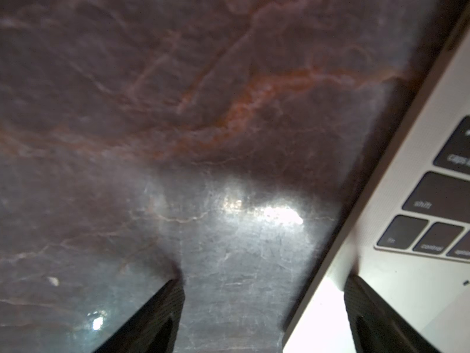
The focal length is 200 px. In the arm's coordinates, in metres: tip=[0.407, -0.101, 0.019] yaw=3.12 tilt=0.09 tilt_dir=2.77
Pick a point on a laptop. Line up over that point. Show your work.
Laptop: pixel (441, 238)
Going straight down, the gripper lands at: (263, 275)
Error right in the image ≈ 0.076 m
Error up in the image ≈ 0.027 m
Image right, in the arm's axes = (cos(yaw), sin(yaw)) = (cos(3.12), sin(3.12)) = (-1.000, 0.022)
Image up, in the arm's axes = (-sin(yaw), cos(yaw)) = (-0.022, -1.000)
Move = error right × image right + error up × image up = 0.076 × (-1.000, 0.022) + 0.027 × (-0.022, -1.000) = (-0.077, -0.025) m
Goal = tip + move = (0.407, -0.101) + (-0.077, -0.025) = (0.330, -0.126) m
Length of the move = √((-0.077)² + (-0.025)²) = 0.081 m
Lined up to begin with (within 0.02 m)? 0.081 ≥ 0.02, so no
